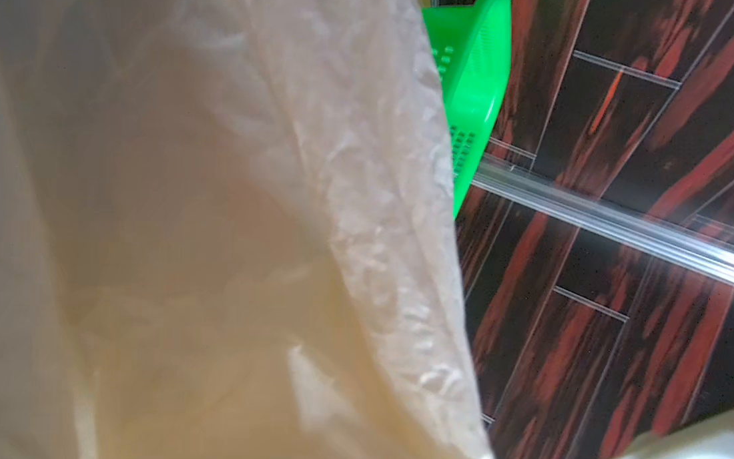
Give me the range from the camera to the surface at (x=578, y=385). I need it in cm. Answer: around 70.9 centimeters
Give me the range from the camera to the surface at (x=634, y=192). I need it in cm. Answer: around 70.1 centimeters
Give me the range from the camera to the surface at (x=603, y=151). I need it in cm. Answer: around 65.8 centimeters
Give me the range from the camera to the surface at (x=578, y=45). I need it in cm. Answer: around 53.5 centimeters
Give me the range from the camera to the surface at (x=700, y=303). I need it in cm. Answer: around 73.2 centimeters
